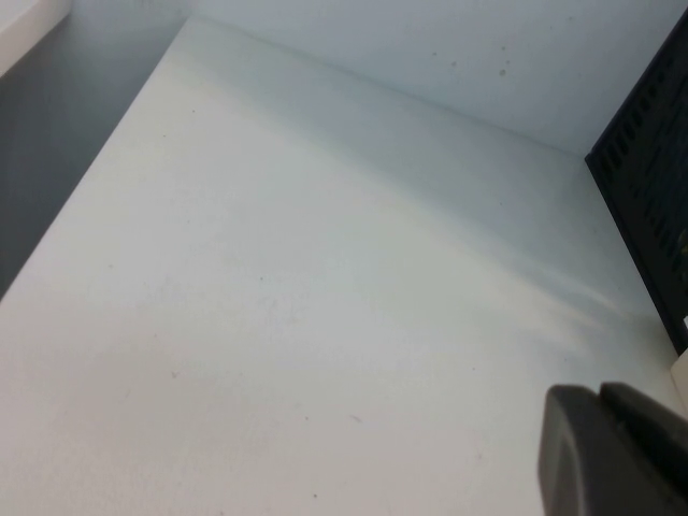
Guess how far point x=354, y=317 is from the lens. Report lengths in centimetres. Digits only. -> 34.3
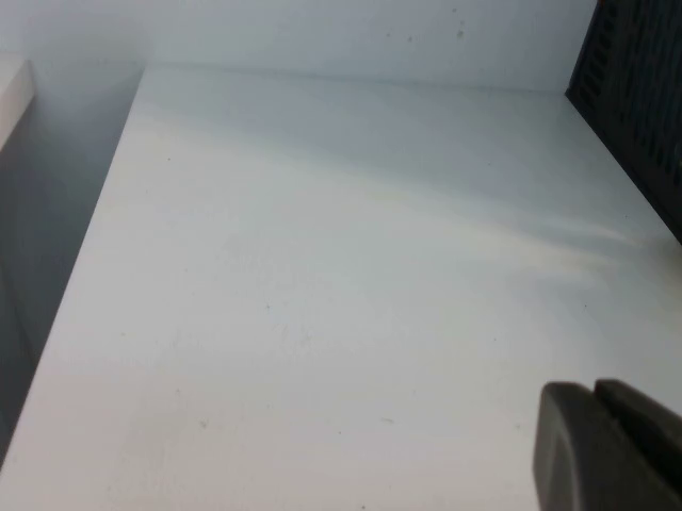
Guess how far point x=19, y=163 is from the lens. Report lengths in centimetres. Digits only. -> 61.5
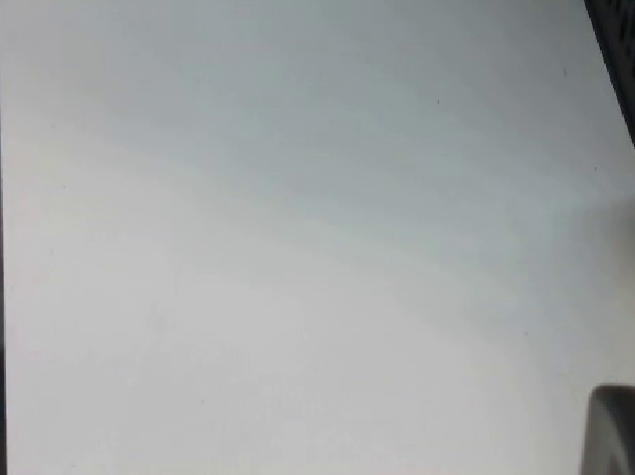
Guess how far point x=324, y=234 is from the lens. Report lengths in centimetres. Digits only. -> 50.2
